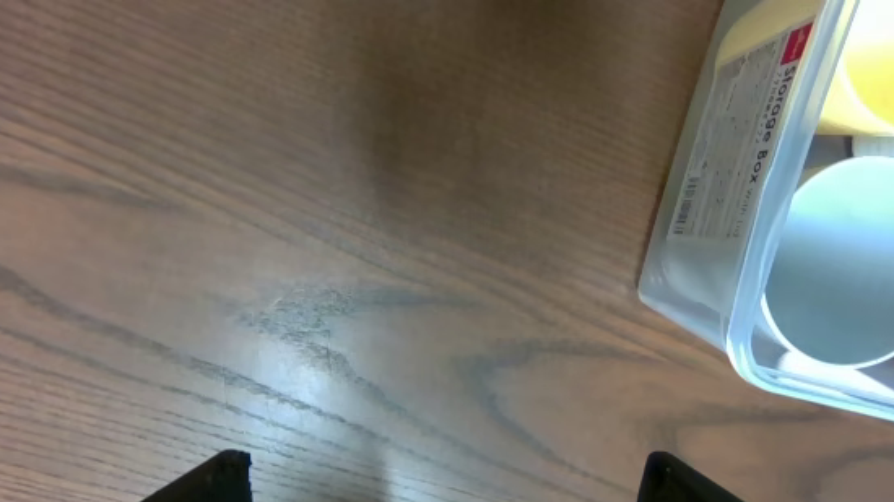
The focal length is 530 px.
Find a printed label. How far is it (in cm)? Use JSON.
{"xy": [732, 155], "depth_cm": 19.8}
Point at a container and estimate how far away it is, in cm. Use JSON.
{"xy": [779, 39], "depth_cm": 18.5}
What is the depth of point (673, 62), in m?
0.254
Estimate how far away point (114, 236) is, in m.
0.242
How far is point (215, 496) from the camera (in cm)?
8.3
